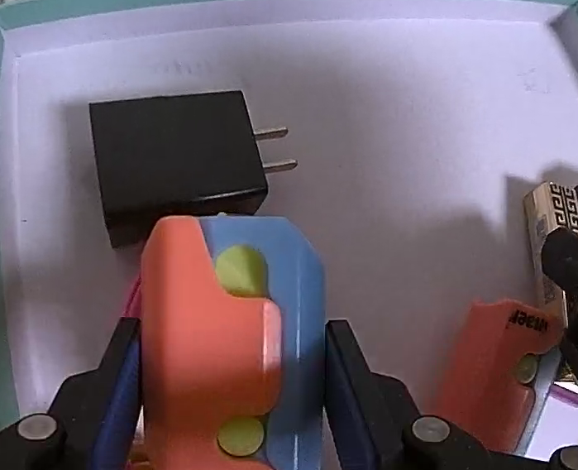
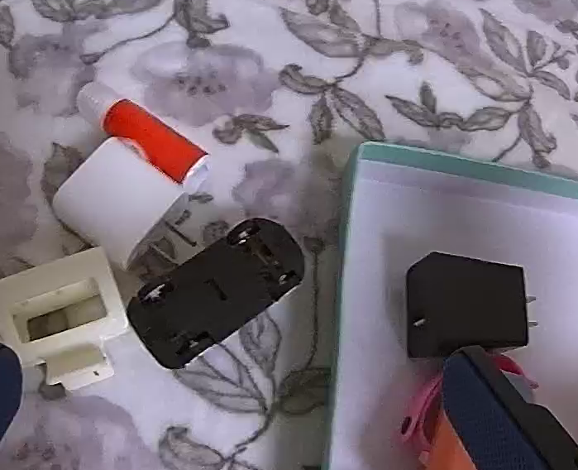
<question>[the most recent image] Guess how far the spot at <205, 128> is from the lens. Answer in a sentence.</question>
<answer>It's about 0.243 meters away.</answer>
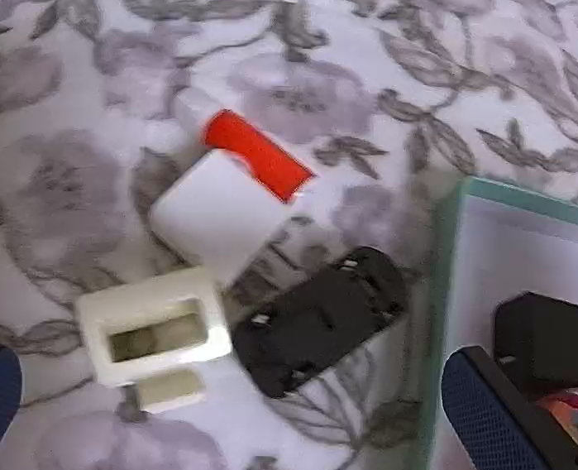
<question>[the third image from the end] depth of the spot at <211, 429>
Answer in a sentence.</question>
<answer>The camera is 0.101 meters from the spot at <211, 429>.</answer>
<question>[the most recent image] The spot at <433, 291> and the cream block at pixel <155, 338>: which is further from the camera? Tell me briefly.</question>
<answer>Probably the spot at <433, 291>.</answer>
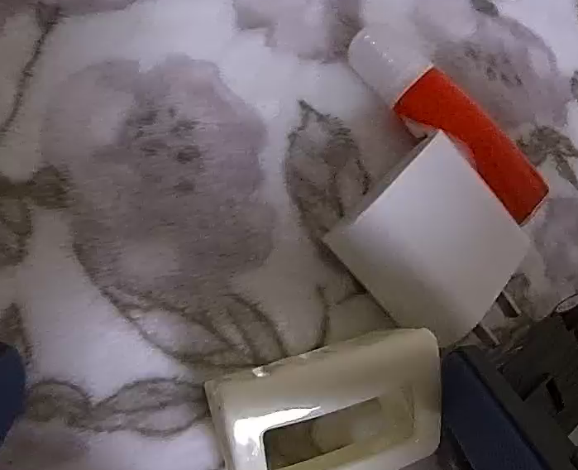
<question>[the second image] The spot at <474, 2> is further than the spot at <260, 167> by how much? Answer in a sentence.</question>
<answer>The gap is 0.078 meters.</answer>
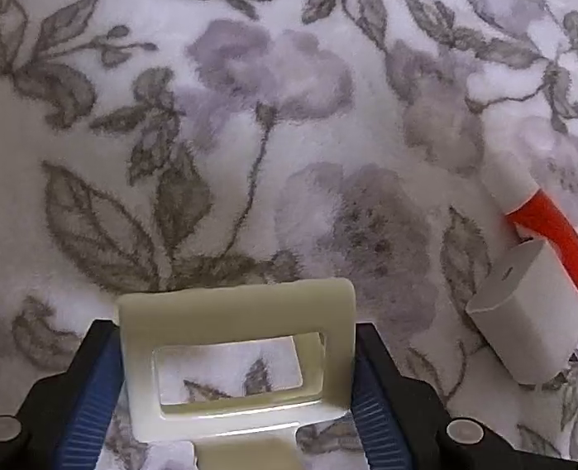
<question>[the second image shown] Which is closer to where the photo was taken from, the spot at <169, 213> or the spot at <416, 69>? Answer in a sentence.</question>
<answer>The spot at <169, 213> is closer to the camera.</answer>
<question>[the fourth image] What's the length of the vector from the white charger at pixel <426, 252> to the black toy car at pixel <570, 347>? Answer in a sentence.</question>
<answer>I'd say 0.058 meters.</answer>
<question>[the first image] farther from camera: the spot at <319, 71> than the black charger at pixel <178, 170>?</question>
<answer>Yes.</answer>
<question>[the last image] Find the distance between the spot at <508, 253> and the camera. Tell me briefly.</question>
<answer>0.205 meters or so.</answer>
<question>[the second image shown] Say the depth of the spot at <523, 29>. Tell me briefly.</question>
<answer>0.319 meters, roughly.</answer>
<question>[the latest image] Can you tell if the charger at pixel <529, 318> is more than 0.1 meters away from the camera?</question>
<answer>Yes.</answer>
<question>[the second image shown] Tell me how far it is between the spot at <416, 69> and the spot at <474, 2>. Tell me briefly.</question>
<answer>Approximately 0.105 meters.</answer>
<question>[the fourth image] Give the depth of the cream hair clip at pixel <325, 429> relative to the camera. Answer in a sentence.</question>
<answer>It's about 0.115 meters away.</answer>
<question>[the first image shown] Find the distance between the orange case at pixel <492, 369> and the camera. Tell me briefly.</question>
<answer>Close to 0.150 meters.</answer>
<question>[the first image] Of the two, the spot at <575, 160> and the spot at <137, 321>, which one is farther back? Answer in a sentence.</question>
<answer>The farther one is the spot at <575, 160>.</answer>
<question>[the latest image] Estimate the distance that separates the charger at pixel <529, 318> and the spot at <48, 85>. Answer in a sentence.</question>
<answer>It's about 0.195 meters.</answer>
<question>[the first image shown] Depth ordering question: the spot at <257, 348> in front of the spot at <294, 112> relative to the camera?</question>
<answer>Yes.</answer>
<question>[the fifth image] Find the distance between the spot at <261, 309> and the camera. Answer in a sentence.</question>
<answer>I'd estimate 0.105 meters.</answer>
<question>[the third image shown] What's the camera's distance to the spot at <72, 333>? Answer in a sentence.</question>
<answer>I'd say 0.191 meters.</answer>
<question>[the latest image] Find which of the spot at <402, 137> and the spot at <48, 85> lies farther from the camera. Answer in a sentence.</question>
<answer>The spot at <402, 137> sits farther back.</answer>
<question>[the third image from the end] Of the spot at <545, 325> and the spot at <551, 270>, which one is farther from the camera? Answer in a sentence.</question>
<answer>The more distant is the spot at <551, 270>.</answer>
